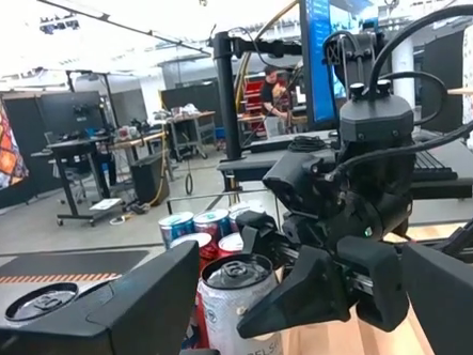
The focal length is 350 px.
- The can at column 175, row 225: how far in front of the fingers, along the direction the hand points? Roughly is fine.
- 0.36 metres
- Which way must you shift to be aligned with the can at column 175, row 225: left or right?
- Left
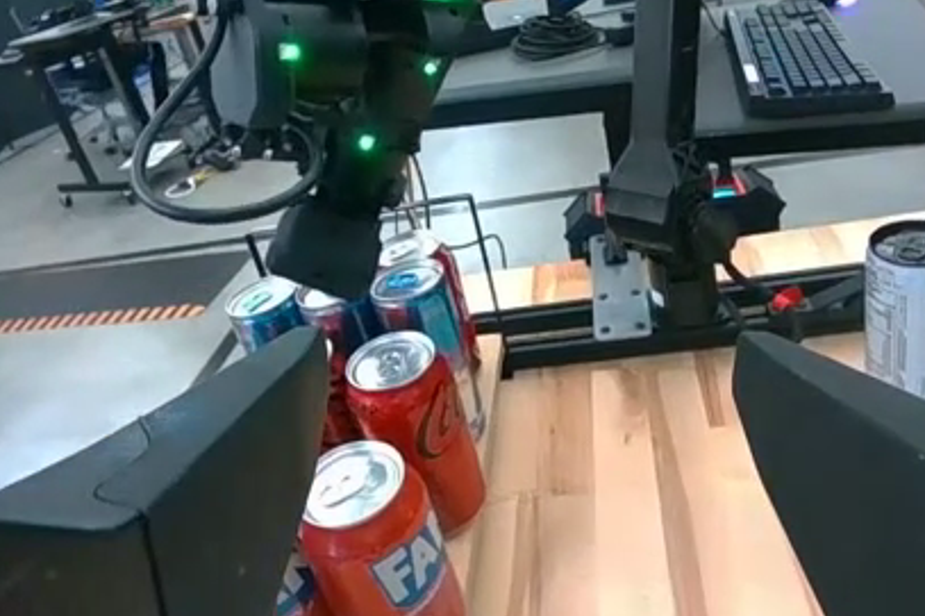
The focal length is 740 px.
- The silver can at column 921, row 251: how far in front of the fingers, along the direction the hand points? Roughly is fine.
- 0.31 metres
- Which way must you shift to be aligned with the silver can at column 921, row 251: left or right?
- Right
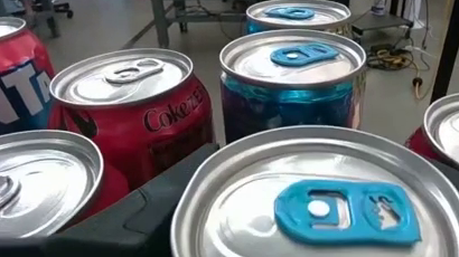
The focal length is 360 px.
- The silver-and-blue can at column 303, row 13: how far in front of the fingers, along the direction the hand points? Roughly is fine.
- 0.08 metres
